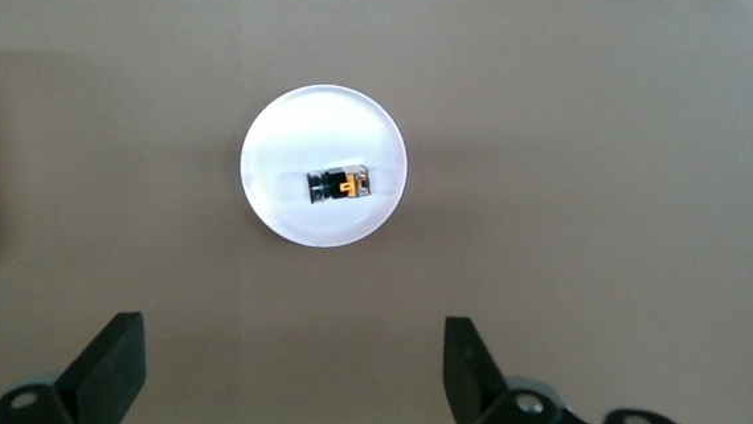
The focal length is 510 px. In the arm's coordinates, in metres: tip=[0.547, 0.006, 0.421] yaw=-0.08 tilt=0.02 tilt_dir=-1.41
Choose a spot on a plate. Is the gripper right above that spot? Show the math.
Plate: pixel (302, 130)
Where the gripper would land: (317, 143)
Gap right in the image ~ -0.017 m
Gap up in the image ~ 0.016 m
Image right, in the arm's axes = (cos(yaw), sin(yaw)) = (cos(-0.08), sin(-0.08)) = (0.997, -0.080)
Image up, in the arm's axes = (-sin(yaw), cos(yaw)) = (0.080, 0.997)
Move = gap right * image right + gap up * image up = -0.017 * (0.997, -0.080) + 0.016 * (0.080, 0.997) = (-0.016, 0.017) m
New position = tip + move = (0.547, 0.006) + (-0.016, 0.017) = (0.531, 0.023) m
Distance to move = sqrt((-0.016)**2 + 0.017**2) = 0.023 m
Lined up (within 0.02 m)? 0.023 >= 0.02, so no
